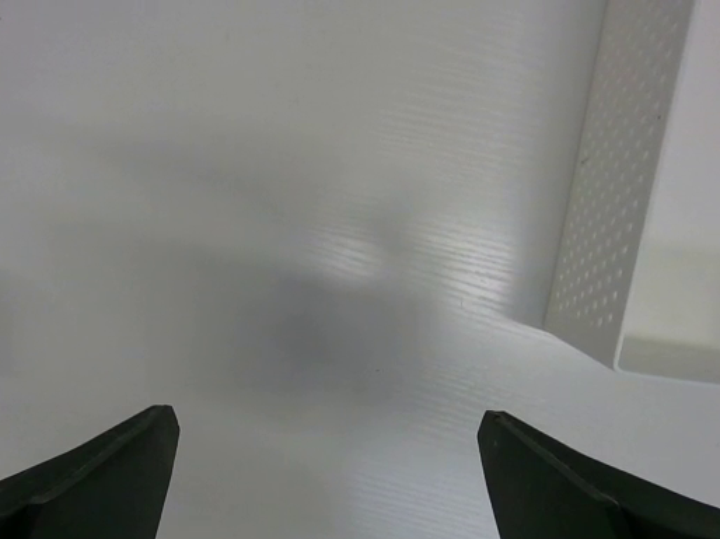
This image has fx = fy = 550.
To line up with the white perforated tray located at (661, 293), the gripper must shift right.
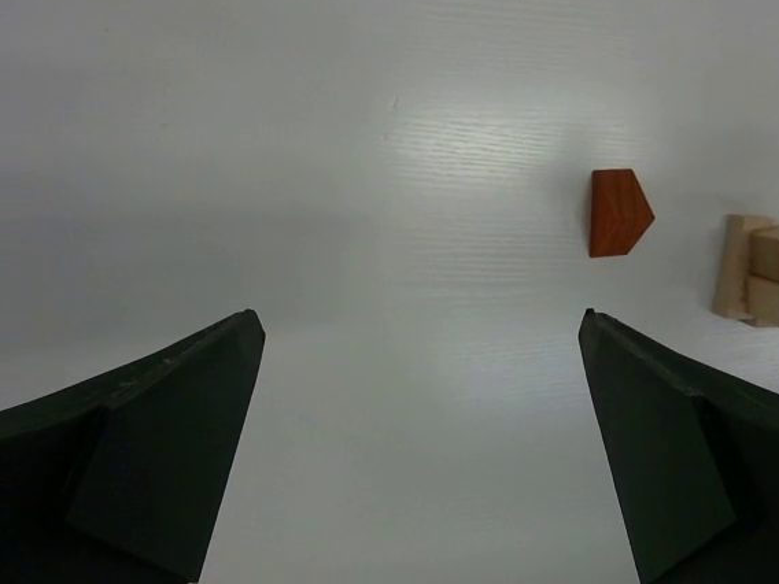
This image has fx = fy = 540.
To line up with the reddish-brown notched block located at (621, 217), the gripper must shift right.
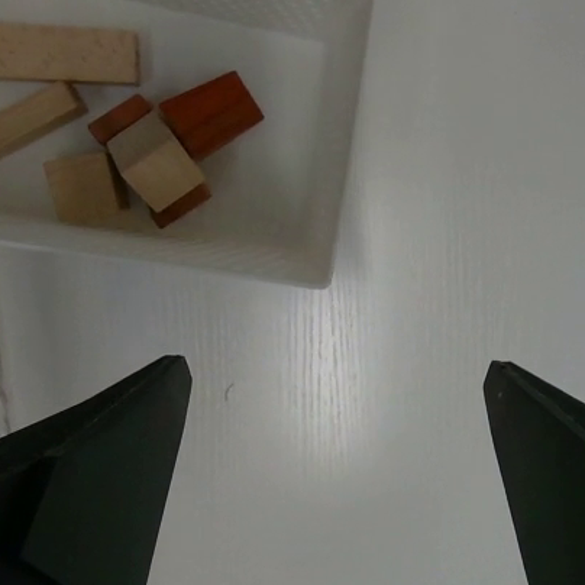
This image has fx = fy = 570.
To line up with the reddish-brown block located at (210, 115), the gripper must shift left.
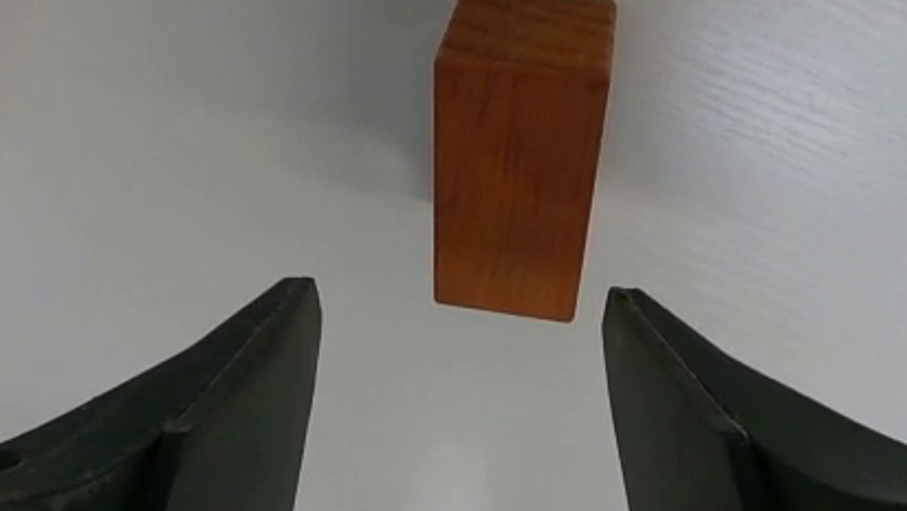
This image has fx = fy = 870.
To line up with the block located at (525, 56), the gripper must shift right.
